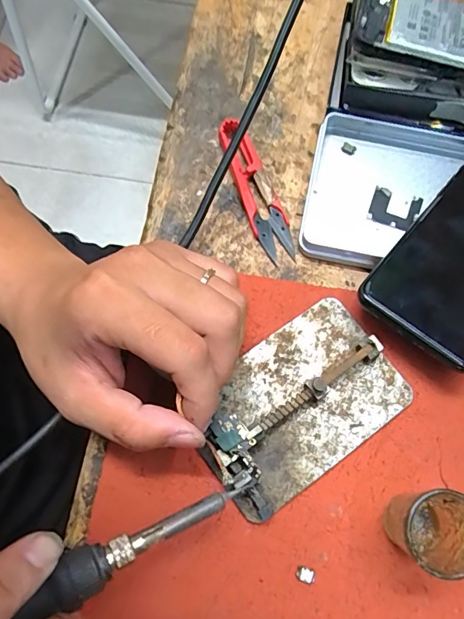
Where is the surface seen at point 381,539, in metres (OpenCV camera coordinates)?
(0.081, 0.125, 0.213)

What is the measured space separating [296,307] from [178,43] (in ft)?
3.823

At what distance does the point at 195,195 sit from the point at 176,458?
0.555 feet

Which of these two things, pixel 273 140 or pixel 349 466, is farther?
pixel 273 140

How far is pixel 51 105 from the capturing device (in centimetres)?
118.2

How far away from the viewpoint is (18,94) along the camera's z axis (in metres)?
1.192

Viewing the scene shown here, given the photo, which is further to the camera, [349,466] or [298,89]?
[298,89]

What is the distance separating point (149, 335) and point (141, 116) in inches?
44.62

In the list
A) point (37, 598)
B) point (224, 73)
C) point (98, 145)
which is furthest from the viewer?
point (98, 145)

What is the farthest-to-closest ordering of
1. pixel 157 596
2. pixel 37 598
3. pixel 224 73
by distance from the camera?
pixel 224 73 > pixel 157 596 > pixel 37 598

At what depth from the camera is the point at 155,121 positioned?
3.879 ft

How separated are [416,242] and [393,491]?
145mm

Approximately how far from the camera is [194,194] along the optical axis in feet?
0.979

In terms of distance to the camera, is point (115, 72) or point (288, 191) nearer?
point (288, 191)

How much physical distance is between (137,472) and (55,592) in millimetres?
80

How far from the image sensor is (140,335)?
184 mm

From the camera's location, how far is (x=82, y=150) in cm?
117.4

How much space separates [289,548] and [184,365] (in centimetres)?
11.8

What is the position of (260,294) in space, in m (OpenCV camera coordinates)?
(0.019, -0.008, 0.267)

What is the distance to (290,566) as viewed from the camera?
211mm

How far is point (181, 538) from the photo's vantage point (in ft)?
0.716

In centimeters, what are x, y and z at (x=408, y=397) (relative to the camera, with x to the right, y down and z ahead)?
(10.2, 5.2, 23.5)

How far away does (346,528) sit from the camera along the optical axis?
21.6 cm
